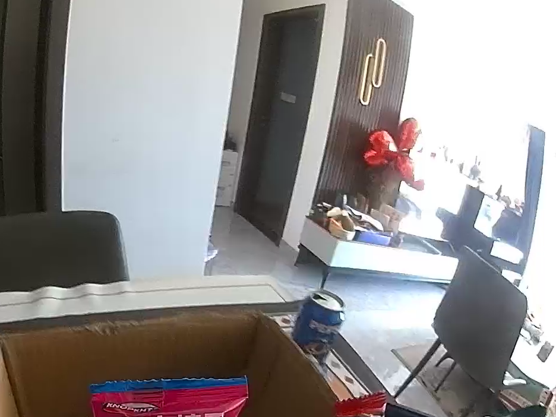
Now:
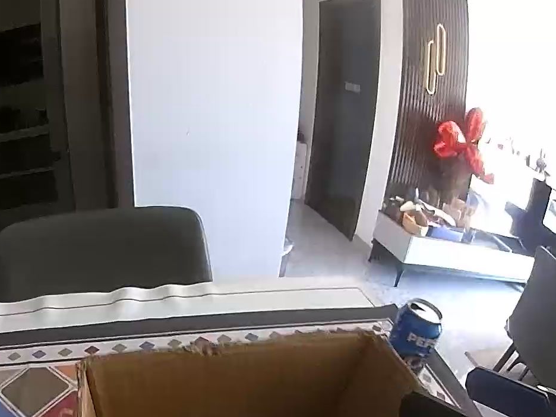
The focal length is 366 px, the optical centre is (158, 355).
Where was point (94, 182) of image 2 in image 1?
[24, 188]
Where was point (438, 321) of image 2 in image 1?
[339, 309]
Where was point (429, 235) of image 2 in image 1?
[355, 239]
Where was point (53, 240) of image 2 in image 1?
out of view
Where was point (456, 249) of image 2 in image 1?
[383, 252]
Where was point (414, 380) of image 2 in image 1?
[299, 353]
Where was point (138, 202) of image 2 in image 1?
[64, 207]
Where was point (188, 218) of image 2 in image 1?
[107, 221]
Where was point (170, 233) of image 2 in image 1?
[90, 236]
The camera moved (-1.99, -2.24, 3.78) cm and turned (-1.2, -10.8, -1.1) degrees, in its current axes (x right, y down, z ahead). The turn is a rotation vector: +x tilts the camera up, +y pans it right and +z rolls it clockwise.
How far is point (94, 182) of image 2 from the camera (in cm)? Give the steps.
In image 1: (24, 188)
Lens distortion: too large to triangulate
Depth ≈ 133.5 cm
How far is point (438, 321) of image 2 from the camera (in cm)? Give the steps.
In image 1: (339, 309)
Lens distortion: too large to triangulate
Depth ≈ 33.5 cm
